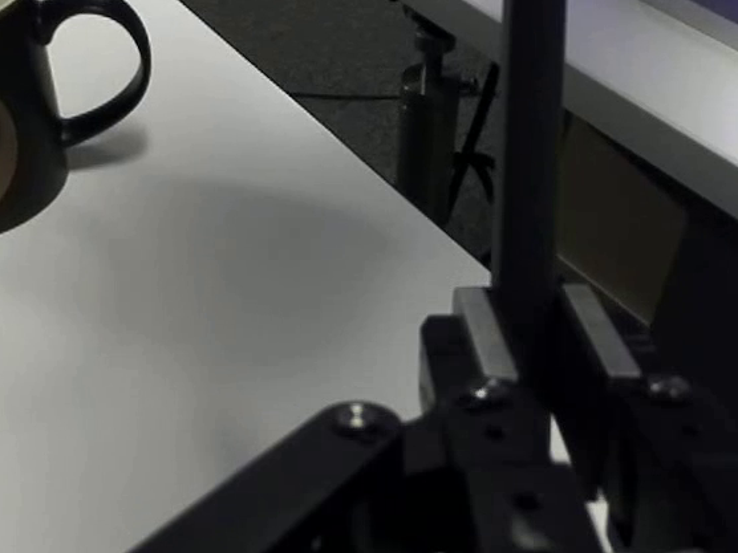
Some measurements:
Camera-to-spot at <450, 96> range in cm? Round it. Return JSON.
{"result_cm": 56}
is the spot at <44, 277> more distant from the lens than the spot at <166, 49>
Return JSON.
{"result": false}
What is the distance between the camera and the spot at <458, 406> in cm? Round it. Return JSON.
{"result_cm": 12}
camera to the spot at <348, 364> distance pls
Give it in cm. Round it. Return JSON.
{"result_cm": 32}
